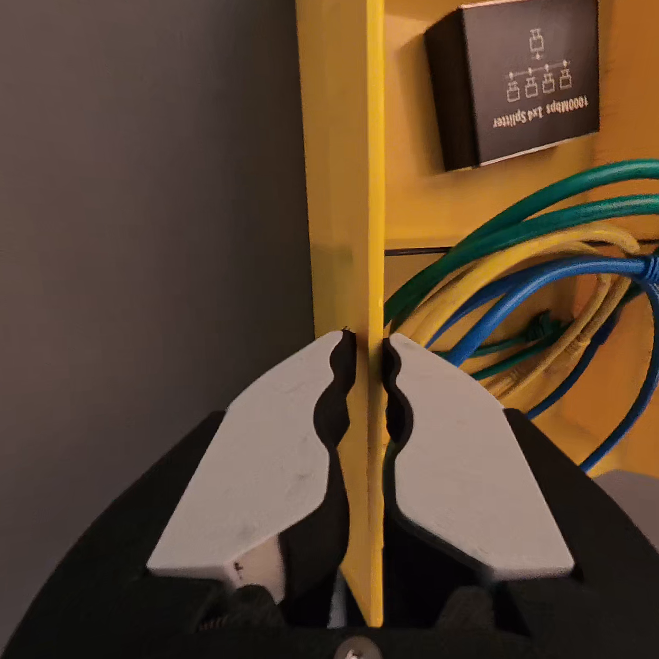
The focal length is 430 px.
Operator: If I drew a straight line from point column 592, row 142 to point column 656, row 456, how long would it be? In centimeters, please.
Robot: 18.6
Operator: Estimate the distance from the camera to point column 180, row 529. In centimeters, please.
Robot: 7.0
Operator: What's the distance from my viewpoint to point column 619, row 93? In centimeters, please.
Robot: 22.9
Operator: Checking: how far is point column 146, row 333 from my camera right now? In centimeters, please.
Robot: 20.1
Operator: Measure how far point column 128, row 281 and point column 619, row 93 are from each other. In centimeters, please.
Robot: 26.8
Operator: Who's farther from the camera here, point column 592, row 142 or point column 266, row 115?
Robot: point column 592, row 142
Operator: depth from camera for point column 656, row 456
In centimeters, please.
Robot: 22.1
Operator: For this image, determine the depth of point column 128, row 281. In centimeters, please.
Robot: 19.5
